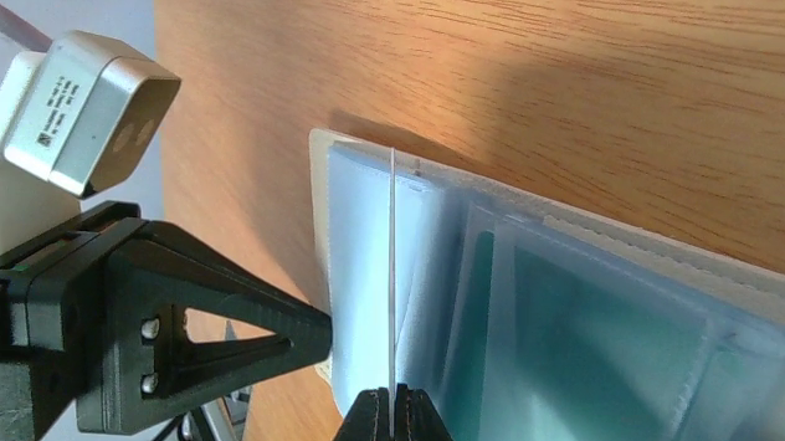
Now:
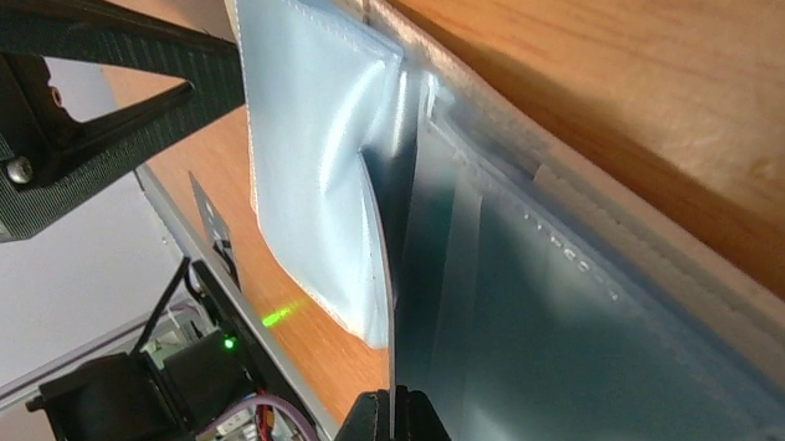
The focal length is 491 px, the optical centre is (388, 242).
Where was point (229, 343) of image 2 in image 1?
out of view
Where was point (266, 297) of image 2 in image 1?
out of view
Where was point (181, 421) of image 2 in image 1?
out of view
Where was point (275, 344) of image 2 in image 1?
out of view
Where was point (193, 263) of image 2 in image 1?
[191, 408]
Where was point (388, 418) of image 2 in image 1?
on the gripper
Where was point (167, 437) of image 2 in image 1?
out of view
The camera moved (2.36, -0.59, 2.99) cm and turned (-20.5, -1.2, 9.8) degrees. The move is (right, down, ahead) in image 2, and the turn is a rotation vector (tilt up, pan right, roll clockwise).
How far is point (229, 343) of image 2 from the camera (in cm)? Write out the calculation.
Same point in image 1: out of view, so can't triangulate
Depth by eye ≈ 39.6 cm
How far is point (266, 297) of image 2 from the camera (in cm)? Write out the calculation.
Same point in image 1: out of view, so can't triangulate
Depth by eye ≈ 29.2 cm
